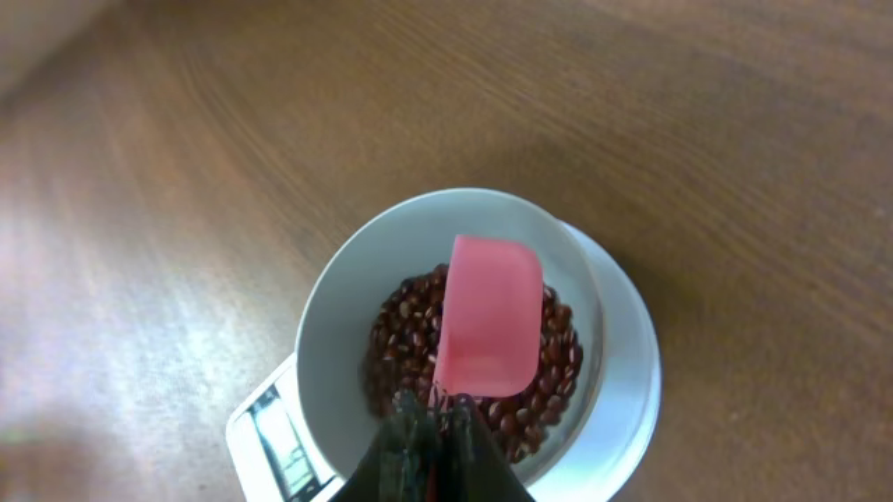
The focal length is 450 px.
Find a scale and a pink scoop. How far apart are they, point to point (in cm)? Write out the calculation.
Scale: at (283, 472), depth ≈ 23.5 cm
Pink scoop: at (489, 349), depth ≈ 9.3 cm
Offset in the image plane ≈ 13.3 cm
Depth offset = 23.5 − 9.3 = 14.2 cm
Total distance = √(offset in the image plane² + depth offset²) = √(13.3² + 14.2²) = 19.5 cm
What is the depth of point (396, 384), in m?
0.198
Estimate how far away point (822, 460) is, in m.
0.177
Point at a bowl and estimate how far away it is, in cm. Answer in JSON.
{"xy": [401, 243], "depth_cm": 20.6}
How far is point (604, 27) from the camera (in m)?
0.318
